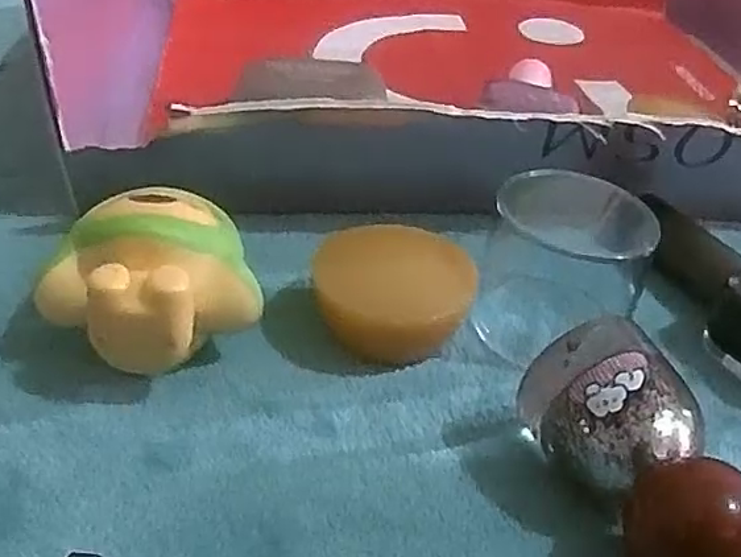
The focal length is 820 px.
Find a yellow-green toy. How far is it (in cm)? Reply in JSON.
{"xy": [150, 285], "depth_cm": 15.0}
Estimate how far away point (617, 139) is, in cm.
21.1
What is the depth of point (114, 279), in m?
0.148
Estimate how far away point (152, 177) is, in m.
0.201
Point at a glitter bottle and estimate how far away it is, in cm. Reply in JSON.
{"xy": [609, 417], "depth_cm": 14.3}
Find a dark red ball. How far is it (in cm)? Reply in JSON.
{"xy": [691, 529], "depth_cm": 13.0}
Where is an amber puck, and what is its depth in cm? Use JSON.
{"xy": [394, 296], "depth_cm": 17.6}
